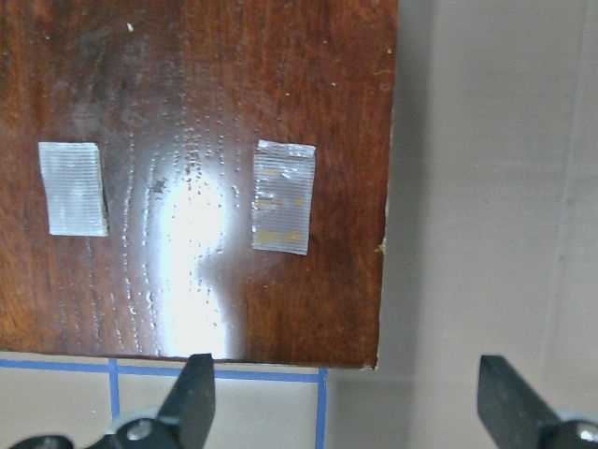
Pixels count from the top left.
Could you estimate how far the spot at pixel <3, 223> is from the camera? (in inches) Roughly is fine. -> 10 inches
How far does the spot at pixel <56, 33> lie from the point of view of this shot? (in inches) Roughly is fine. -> 9 inches
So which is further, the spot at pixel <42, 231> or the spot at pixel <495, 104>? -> the spot at pixel <495, 104>
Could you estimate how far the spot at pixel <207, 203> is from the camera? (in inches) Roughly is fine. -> 10 inches
